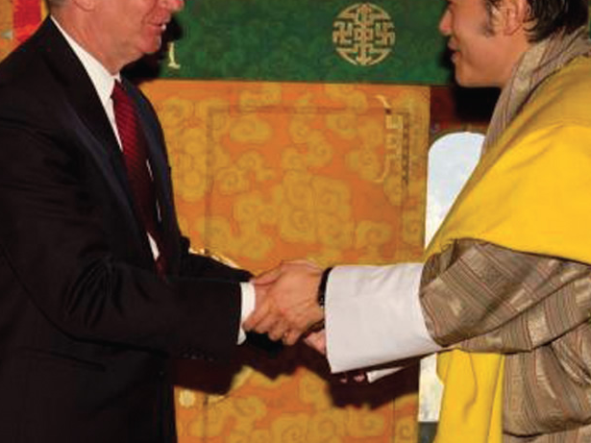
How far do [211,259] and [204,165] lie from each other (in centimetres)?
50

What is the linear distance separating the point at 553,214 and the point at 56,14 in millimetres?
1097

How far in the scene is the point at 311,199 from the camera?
4112mm

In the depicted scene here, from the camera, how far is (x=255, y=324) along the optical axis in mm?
3179

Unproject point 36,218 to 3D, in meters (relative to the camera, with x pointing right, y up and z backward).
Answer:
(-0.48, 0.01, -2.89)

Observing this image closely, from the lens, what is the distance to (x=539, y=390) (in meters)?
2.75

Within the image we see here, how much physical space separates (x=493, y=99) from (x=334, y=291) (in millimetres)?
1444

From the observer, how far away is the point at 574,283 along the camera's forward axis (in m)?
2.69

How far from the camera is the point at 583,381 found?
2.70 metres

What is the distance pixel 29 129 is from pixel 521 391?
1009 millimetres

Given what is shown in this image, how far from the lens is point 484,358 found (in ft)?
9.34

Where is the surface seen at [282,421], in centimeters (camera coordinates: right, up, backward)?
(-4, -52, -415)

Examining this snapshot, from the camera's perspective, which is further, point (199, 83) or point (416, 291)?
point (199, 83)

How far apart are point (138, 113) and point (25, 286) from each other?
0.58 meters

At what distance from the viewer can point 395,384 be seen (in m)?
4.19

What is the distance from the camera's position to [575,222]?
263 centimetres

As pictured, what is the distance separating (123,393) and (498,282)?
74 centimetres

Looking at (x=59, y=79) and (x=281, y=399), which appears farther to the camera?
(x=281, y=399)

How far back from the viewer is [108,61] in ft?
10.4

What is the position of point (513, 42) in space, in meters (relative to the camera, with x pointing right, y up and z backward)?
(0.38, 0.32, -2.88)

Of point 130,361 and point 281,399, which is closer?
point 130,361
